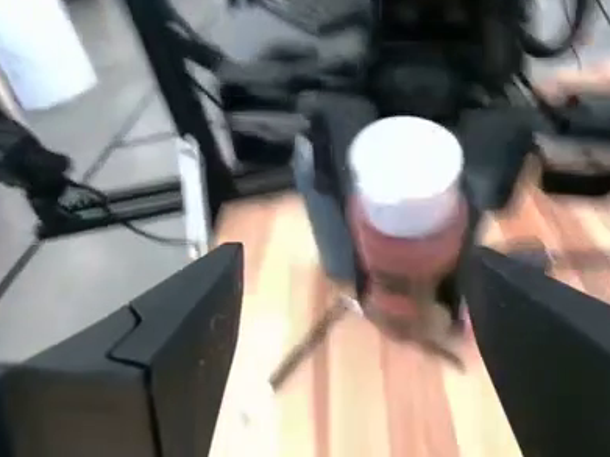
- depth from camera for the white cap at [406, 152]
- Around 13.3 cm.
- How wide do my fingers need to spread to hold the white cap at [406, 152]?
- Around 2.7 cm.
